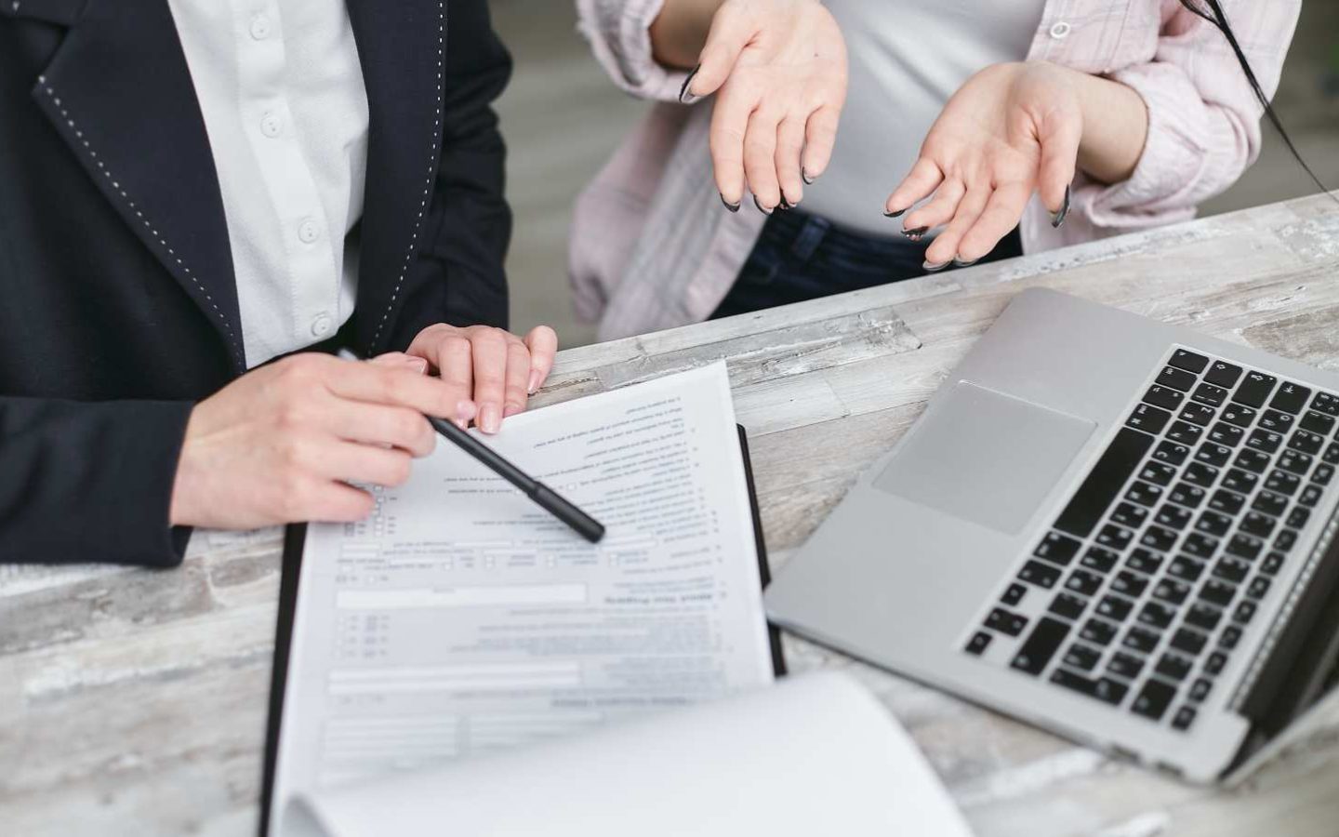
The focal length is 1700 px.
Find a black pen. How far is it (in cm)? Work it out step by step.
Pixel: (516, 475)
Edge pixels: (339, 352), (602, 538)
Size in pixels = √((602 - 339)² + (538 - 352)²) = 322 px
Real size ≈ 14.4 cm
Depth = focal length · real size / size in pixels = 1700 · 14.4 / 322 = 76.0 cm
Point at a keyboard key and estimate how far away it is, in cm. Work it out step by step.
Pixel: (1104, 483)
Edge pixels: (1068, 532), (1141, 432)
Size in pixels = √((1141 - 1068)² + (532 - 432)²) = 124 px
Real size ≈ 5.6 cm
Depth = focal length · real size / size in pixels = 1700 · 5.6 / 124 = 76.8 cm
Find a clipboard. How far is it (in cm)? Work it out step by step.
Pixel: (291, 605)
Edge pixels: (271, 670), (764, 541)
Size in pixels = √((764 - 271)² + (670 - 541)²) = 510 px
Real size ≈ 21.8 cm
Depth = focal length · real size / size in pixels = 1700 · 21.8 / 510 = 72.7 cm
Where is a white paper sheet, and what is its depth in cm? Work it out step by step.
Pixel: (528, 592)
Edge pixels: (283, 721), (745, 484)
Size in pixels = √((745 - 283)² + (721 - 484)²) = 519 px
Real size ≈ 22.4 cm
Depth = focal length · real size / size in pixels = 1700 · 22.4 / 519 = 73.4 cm
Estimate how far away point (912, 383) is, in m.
0.859
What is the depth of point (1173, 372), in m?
0.838
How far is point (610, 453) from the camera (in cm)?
80.4
